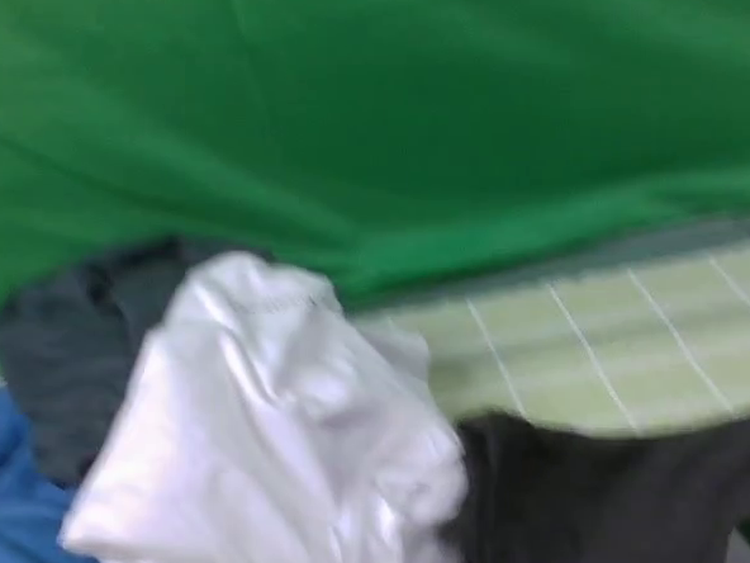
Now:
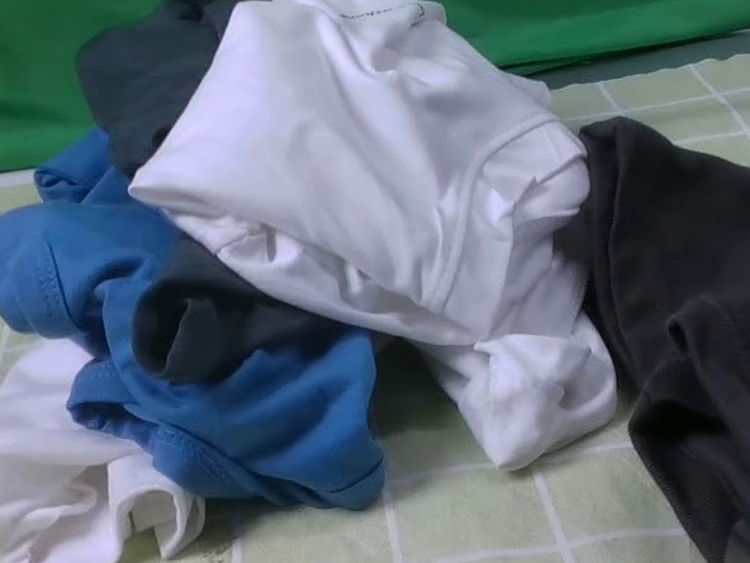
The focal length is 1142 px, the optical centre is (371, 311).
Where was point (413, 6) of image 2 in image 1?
[305, 303]
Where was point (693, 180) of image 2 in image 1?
[553, 458]
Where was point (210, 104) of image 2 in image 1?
[134, 455]
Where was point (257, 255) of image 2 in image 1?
out of view
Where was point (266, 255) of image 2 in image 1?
out of view
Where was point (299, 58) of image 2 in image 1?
[209, 392]
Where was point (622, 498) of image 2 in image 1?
out of view
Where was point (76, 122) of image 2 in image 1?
out of view
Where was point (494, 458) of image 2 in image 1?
out of view
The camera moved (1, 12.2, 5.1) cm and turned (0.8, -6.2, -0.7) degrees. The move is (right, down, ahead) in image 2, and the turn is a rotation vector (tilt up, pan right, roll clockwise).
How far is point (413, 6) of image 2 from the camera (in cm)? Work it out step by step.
Same point in image 1: (305, 303)
Lens distortion: small
With the camera's turn undone = (305, 303) rotated by (-0.8, 6.2, 0.7) degrees = (429, 319)
Parallax in y = 319 − 6 = 313 px
Pixels from centre = 319 − 311 = 8 px
Depth = (focal length × move down − pixels from centre × move ahead) ÷ parallax = (1142 × 12.2 − 8 × 5.1) ÷ 313 = (13932.4 − 40.8) ÷ 313 = 13891.6 ÷ 313 = 44.4 cm
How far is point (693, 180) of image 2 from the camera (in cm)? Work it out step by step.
Same point in image 1: (553, 458)
Lens distortion: small
With the camera's turn undone = (553, 458) rotated by (-0.8, 6.2, 0.7) degrees = (681, 481)
Parallax in y = 481 − 180 = 301 px
Pixels from centre = 481 − 311 = 170 px
Depth = (focal length × move down − pixels from centre × move ahead) ÷ parallax = (1142 × 12.2 − 170 × 5.1) ÷ 301 = (13932.4 − 867) ÷ 301 = 13065.4 ÷ 301 = 43.4 cm
